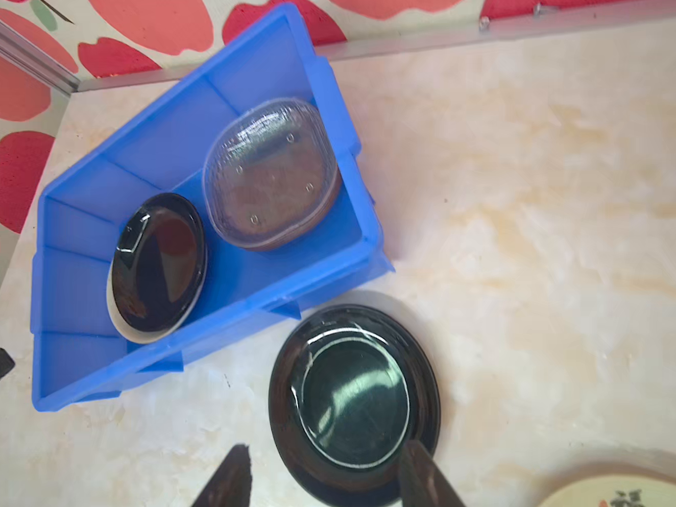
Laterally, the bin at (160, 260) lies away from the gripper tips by nineteen centimetres left.
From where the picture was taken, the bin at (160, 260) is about forty-one centimetres away.
